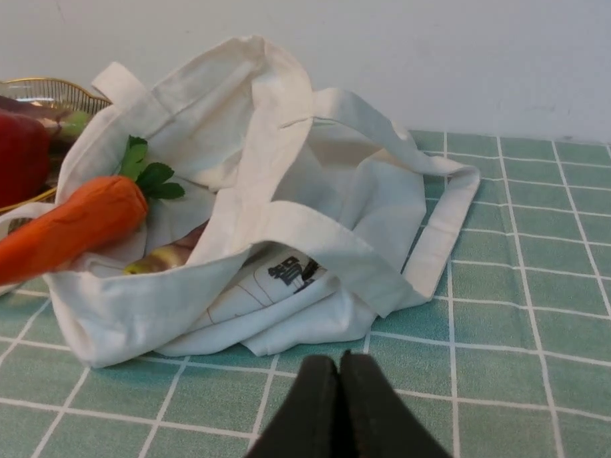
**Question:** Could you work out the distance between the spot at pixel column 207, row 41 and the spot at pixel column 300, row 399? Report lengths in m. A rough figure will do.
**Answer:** 0.52 meters

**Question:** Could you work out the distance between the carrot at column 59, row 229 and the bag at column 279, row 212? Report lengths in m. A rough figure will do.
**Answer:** 0.12 meters

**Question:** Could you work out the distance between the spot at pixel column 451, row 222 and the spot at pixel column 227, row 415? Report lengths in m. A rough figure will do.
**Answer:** 0.22 meters

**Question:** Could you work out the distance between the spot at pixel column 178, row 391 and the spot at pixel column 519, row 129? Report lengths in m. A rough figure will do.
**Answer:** 0.41 meters

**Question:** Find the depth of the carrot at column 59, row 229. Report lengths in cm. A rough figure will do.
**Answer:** 32 centimeters

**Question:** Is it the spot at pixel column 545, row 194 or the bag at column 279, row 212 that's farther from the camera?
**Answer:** the spot at pixel column 545, row 194

